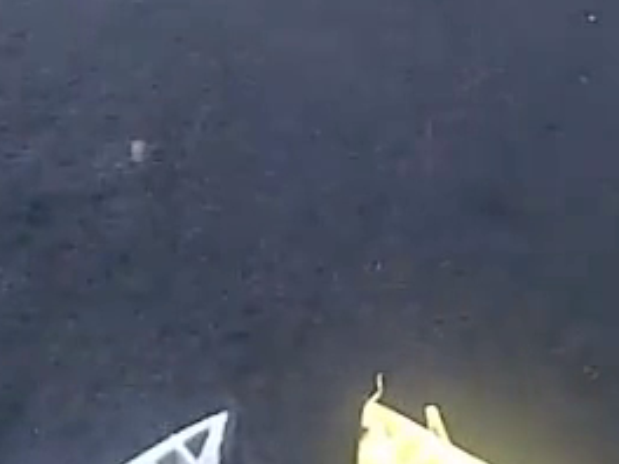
Operator: depth from camera for the black cloth table cover located at (97, 43)
Robot: The camera is 334 millimetres from the black cloth table cover located at (97, 43).
Operator: Please tell me whether the spot at (563, 174) or the spot at (99, 298) is farther from the camera.
Robot: The spot at (563, 174), by depth.
Operator: Along the viewing direction, how far away is the spot at (474, 214)?
Robot: 299 millimetres.
